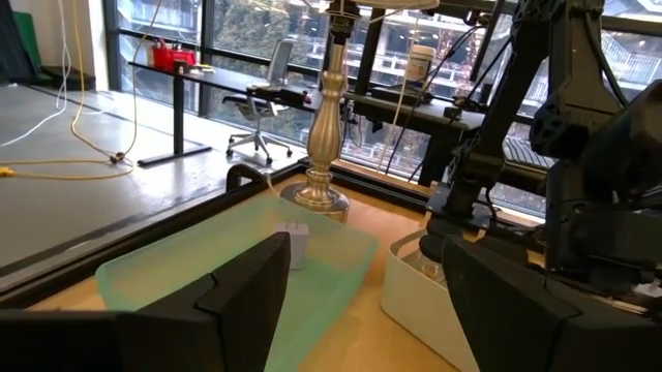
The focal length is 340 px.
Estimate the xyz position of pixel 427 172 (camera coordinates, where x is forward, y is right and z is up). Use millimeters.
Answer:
(1112, 311, 58)

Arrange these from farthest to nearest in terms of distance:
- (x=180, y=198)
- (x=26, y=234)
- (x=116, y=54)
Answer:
(x=116, y=54), (x=180, y=198), (x=26, y=234)

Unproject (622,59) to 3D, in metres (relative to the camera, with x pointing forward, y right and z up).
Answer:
(2.446, 2.127, 0.961)

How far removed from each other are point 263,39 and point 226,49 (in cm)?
46.8

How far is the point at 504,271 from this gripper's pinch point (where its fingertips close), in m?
0.044

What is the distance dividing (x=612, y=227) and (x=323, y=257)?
336 mm

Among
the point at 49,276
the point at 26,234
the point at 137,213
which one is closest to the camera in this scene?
the point at 49,276

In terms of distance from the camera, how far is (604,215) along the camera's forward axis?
0.806 ft

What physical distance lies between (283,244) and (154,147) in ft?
11.119

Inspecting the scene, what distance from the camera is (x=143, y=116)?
145.10 inches

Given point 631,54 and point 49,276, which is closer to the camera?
point 49,276

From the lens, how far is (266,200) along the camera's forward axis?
0.492 meters

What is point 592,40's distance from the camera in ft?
1.173

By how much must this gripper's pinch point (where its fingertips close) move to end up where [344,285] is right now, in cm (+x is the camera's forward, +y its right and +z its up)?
(26.4, 0.2, -8.8)

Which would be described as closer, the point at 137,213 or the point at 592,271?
the point at 592,271

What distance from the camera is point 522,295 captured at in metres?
0.066

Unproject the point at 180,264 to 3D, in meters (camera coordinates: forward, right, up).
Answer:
(0.380, -0.175, -0.085)

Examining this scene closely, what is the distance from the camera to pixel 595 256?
9.62 inches

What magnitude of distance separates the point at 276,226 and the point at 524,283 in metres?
0.389

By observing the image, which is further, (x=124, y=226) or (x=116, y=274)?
(x=124, y=226)

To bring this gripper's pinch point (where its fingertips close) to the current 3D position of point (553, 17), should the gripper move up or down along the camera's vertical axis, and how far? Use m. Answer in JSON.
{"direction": "up", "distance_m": 0.224}

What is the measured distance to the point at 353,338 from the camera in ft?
1.191

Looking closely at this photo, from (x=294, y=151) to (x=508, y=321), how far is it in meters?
3.463

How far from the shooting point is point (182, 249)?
380mm

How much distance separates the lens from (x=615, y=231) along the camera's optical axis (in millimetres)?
232

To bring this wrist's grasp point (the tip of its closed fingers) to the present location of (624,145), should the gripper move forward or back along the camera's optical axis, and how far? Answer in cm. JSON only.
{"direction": "forward", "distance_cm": 13.3}
